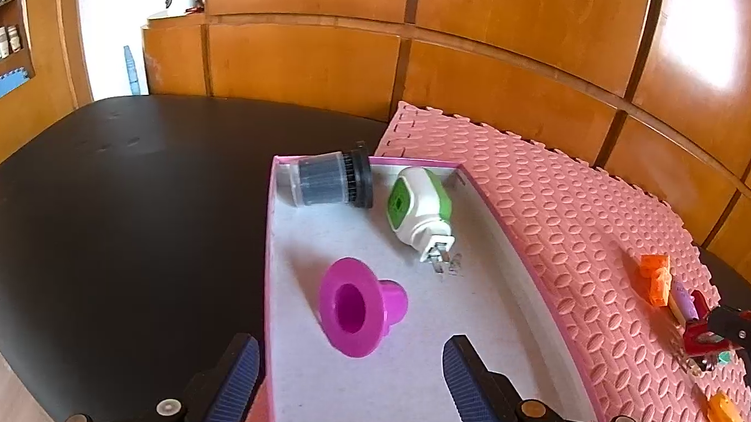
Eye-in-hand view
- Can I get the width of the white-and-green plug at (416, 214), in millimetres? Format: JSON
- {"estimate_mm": 49}
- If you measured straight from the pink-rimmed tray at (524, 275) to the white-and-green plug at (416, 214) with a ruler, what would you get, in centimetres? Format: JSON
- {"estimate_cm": 9.6}
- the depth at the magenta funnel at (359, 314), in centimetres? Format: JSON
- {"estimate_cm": 19.1}
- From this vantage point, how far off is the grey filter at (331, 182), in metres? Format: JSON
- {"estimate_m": 0.267}
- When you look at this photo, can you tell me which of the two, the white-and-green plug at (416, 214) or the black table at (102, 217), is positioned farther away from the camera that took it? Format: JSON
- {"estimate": "black table"}
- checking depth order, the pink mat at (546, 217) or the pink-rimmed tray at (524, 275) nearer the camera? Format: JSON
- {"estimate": "pink-rimmed tray"}
